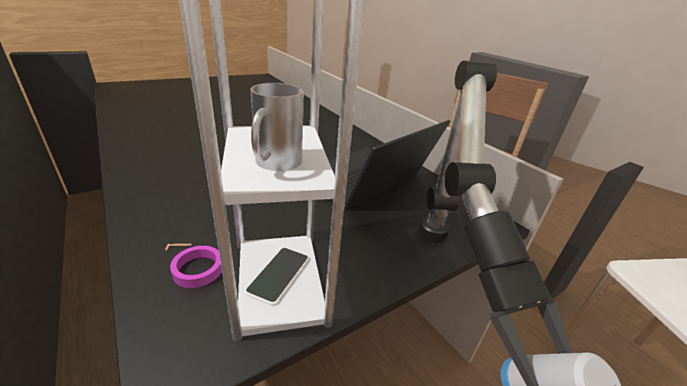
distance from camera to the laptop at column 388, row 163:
0.887 m
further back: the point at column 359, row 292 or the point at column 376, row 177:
the point at column 376, row 177
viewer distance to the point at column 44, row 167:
1.604 m
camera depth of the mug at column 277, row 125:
0.443 m
